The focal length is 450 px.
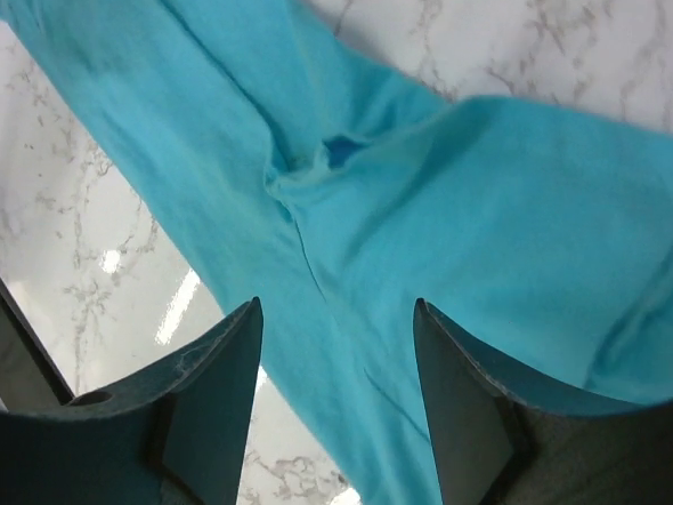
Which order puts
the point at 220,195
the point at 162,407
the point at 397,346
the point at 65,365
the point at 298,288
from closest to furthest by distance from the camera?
the point at 162,407, the point at 397,346, the point at 298,288, the point at 220,195, the point at 65,365

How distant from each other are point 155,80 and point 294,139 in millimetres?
124

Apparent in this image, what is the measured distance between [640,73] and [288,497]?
31.4 centimetres

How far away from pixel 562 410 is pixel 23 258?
547 mm

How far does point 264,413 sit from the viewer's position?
30.7 cm

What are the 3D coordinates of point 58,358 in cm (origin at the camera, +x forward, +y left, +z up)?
(46.5, 29.0, -11.0)

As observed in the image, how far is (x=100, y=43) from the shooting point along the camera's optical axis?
0.33 meters

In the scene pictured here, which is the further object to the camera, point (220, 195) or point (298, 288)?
point (220, 195)

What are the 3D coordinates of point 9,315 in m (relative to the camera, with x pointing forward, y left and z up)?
(0.511, 0.375, -0.073)

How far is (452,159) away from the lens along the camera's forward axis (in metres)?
0.19

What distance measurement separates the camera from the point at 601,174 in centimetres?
16.4

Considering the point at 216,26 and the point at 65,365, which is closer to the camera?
the point at 216,26

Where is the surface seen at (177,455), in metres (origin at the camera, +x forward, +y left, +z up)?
(0.074, 0.026, -0.034)

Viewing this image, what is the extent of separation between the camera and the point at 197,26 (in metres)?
0.28

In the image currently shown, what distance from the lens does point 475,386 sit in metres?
0.08

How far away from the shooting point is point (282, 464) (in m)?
0.31

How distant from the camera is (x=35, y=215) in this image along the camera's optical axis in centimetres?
44.1

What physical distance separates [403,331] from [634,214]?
113mm

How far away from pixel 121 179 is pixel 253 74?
16.3cm

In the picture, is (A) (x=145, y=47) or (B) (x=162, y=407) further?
(A) (x=145, y=47)

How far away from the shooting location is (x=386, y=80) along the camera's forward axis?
0.21 metres

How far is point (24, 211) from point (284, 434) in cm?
36.0

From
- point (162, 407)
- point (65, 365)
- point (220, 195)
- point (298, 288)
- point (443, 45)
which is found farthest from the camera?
point (65, 365)
